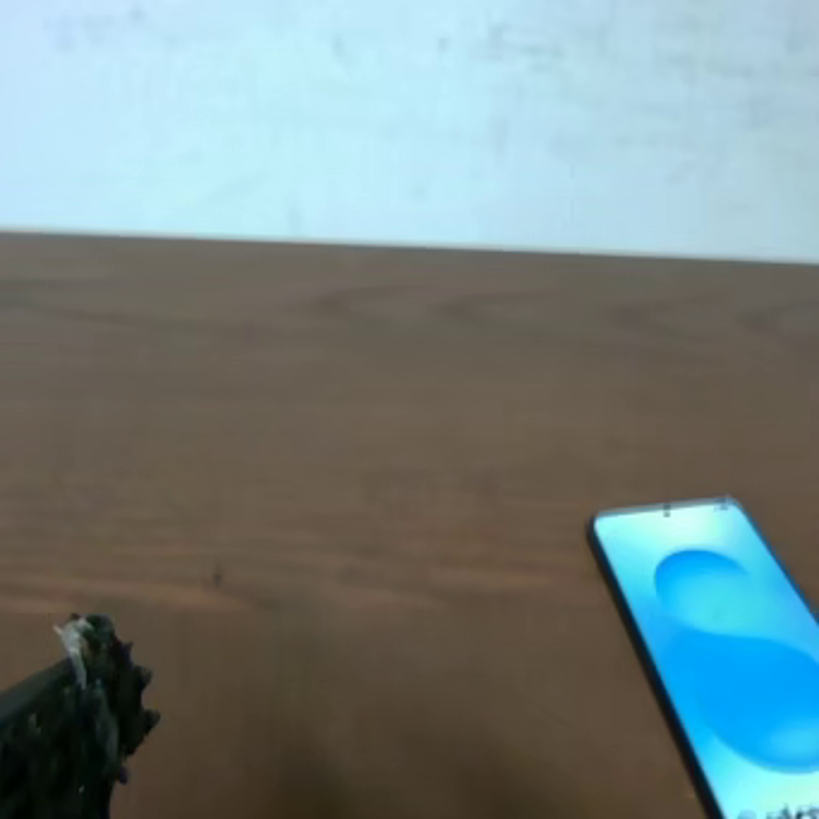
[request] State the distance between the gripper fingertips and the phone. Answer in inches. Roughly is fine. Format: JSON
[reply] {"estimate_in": 8}
